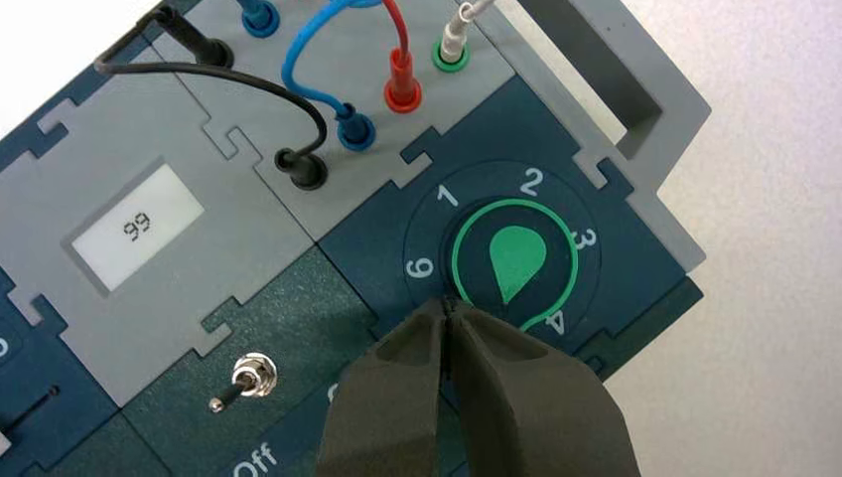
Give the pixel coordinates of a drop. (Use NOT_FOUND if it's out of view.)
518,255
